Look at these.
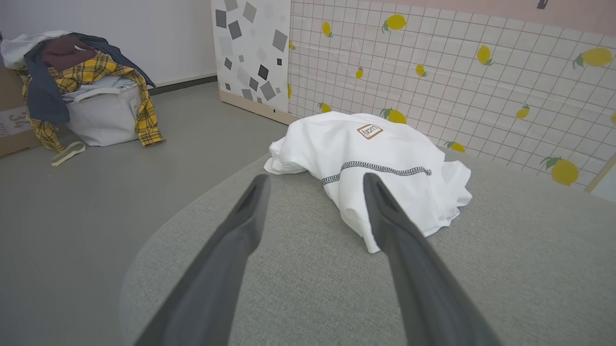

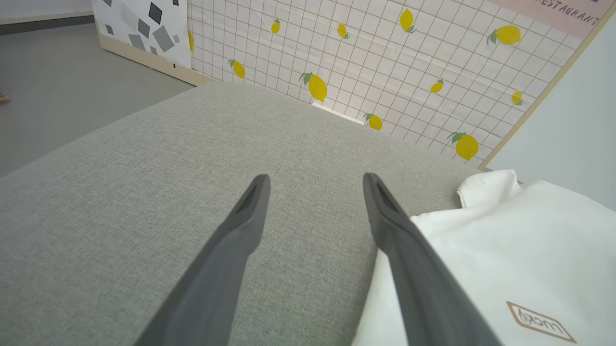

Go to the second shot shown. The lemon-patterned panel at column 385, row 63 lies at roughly 77 centimetres from the camera.
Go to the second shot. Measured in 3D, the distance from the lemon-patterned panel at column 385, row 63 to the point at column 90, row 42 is 147 centimetres.
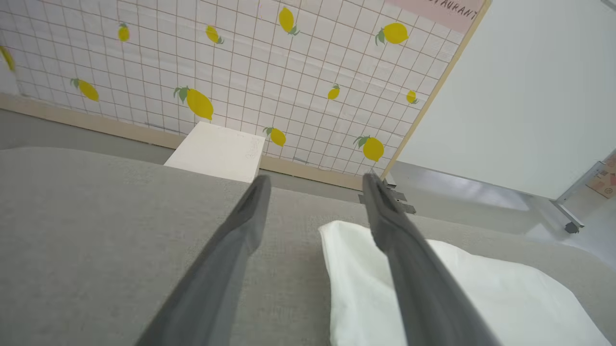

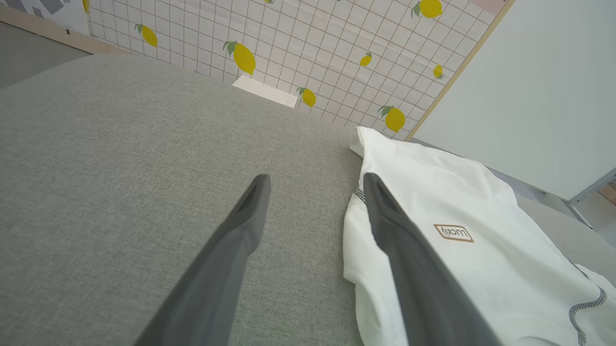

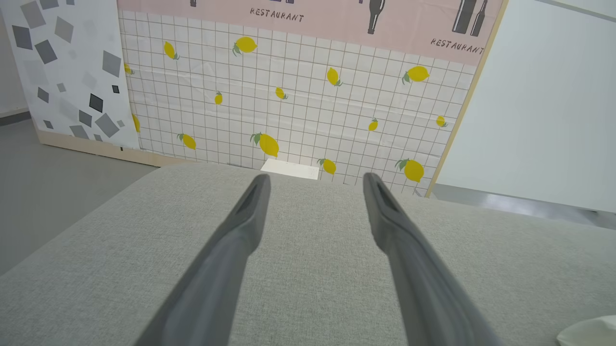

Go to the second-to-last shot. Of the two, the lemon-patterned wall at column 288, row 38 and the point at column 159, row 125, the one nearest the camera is the point at column 159, row 125.
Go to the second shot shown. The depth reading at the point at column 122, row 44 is 106 centimetres.
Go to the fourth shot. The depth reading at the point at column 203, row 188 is 21 centimetres.
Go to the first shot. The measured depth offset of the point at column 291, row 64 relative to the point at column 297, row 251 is 89 centimetres.
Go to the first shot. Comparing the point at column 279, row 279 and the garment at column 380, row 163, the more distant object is the garment at column 380, row 163.
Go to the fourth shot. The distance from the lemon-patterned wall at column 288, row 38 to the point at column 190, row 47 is 34 centimetres.
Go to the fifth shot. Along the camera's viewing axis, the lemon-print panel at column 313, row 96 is 84 centimetres out.
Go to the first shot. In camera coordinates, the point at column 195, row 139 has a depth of 116 centimetres.
